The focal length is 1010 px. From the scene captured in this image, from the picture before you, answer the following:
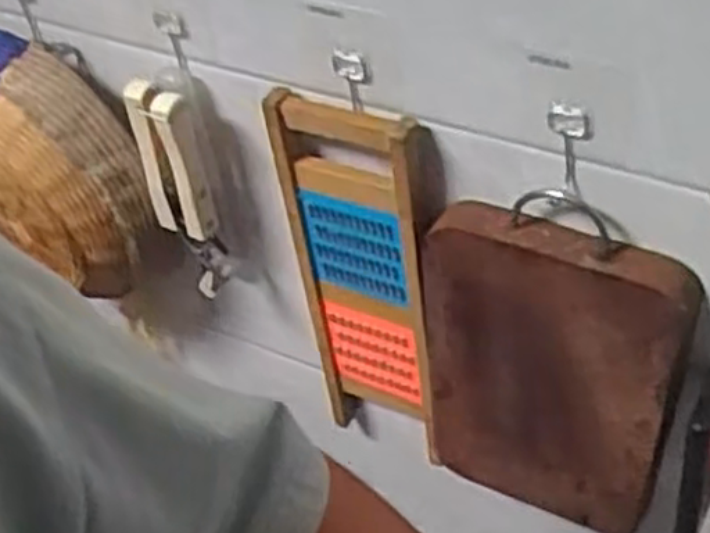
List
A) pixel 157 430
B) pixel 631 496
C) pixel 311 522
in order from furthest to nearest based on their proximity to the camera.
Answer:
pixel 631 496, pixel 311 522, pixel 157 430

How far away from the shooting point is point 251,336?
0.887 metres

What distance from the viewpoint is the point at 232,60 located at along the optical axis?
26.33 inches

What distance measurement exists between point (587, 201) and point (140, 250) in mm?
343

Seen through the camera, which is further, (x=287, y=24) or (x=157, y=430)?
(x=287, y=24)

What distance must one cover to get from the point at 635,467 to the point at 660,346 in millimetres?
127

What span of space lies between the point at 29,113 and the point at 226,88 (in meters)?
0.140

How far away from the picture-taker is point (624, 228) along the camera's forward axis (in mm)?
593

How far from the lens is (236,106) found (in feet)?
2.273

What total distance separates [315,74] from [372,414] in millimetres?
339

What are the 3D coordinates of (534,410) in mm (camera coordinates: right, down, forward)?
(125, 100, 703)

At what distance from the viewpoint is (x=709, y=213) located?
54.2 centimetres

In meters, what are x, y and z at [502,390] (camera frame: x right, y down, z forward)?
(0.103, 0.086, 0.706)

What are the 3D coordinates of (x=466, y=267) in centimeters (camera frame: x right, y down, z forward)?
(7.0, 0.0, 63.1)

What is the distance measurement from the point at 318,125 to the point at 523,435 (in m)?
0.269

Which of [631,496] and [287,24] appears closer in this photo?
[287,24]

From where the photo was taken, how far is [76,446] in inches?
12.35

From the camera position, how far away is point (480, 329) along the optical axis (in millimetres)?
671

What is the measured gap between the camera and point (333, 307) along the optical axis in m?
0.767

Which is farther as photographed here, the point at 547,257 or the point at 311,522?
the point at 547,257

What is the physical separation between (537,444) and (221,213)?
0.285 metres

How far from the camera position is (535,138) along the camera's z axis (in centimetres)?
58.5

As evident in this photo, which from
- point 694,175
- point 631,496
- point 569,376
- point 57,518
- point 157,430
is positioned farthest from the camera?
point 631,496
